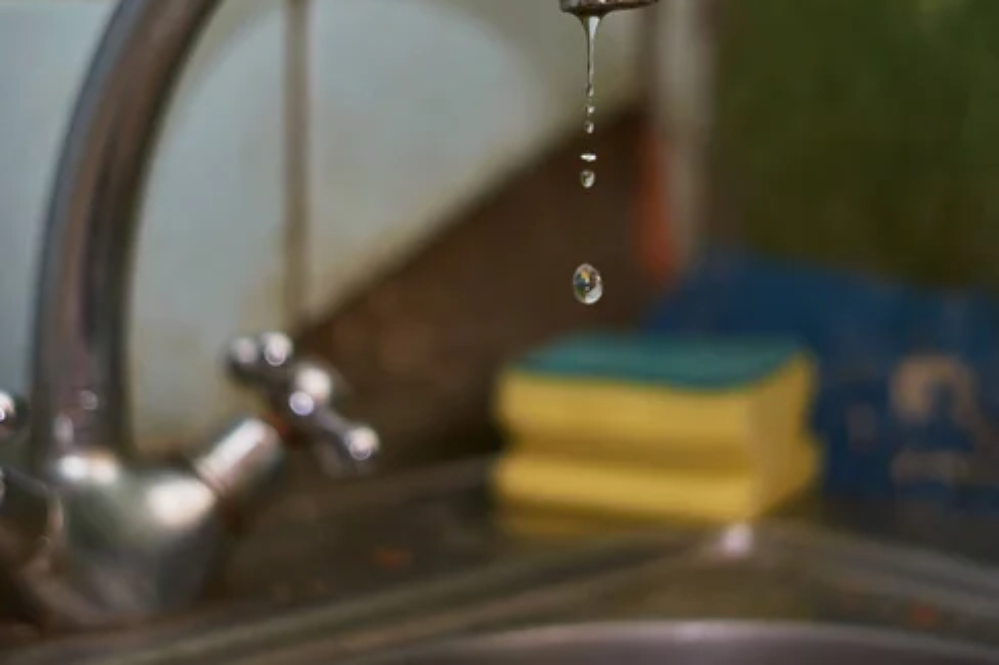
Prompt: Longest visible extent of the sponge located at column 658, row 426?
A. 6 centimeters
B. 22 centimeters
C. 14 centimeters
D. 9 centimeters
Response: D

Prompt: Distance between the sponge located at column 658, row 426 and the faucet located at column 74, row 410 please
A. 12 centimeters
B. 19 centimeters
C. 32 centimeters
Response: B

